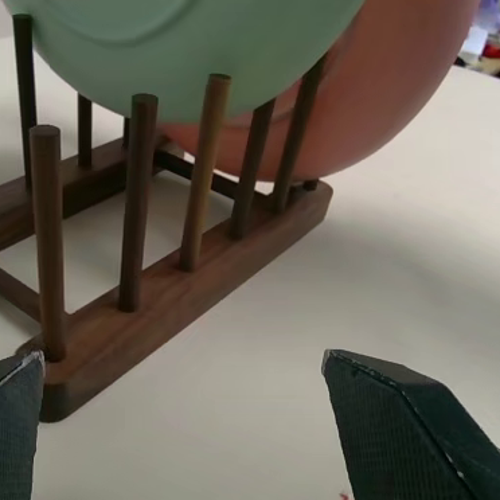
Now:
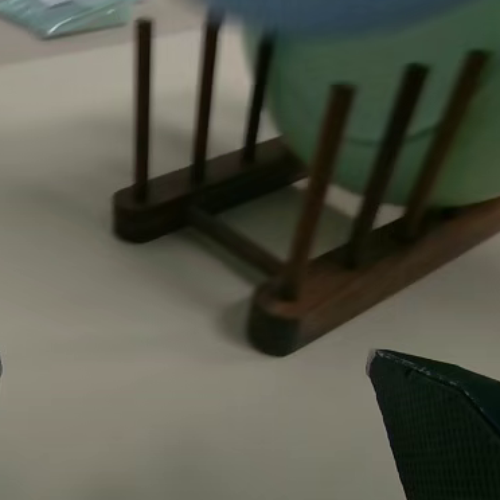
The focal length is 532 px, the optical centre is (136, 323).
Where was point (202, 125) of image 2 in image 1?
out of view
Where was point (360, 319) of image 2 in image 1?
[146, 363]
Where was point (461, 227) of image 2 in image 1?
[249, 248]
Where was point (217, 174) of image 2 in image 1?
out of view
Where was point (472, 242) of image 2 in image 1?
[264, 260]
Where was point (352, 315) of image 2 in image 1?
[136, 360]
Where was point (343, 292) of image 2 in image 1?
[117, 341]
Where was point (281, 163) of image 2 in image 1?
[71, 188]
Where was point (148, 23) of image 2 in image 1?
out of view
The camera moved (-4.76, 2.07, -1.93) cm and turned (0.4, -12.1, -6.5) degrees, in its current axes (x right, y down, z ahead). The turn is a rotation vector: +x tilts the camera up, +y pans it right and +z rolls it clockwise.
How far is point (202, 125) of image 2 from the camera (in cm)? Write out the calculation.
In image 1: out of view, so can't triangulate
Depth: about 25.2 cm
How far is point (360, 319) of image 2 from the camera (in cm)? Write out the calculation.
In image 1: (146, 363)
Lens distortion: small
Corrected for the turn = (146, 363) rotated by (-0.4, 12.1, 6.5) degrees = (255, 375)
Shift in x = 255 - 360 = -105 px
Pixels from centre = 255 - 136 = 119 px
Depth = (focal length * move right - pixels from centre * move ahead) / shift = (532 * (-4.76) - 119 * (-1.93)) / (-105) = (-2532.32 - (-229.67)) / (-105) = -2302.65 / (-105) = 21.9 cm
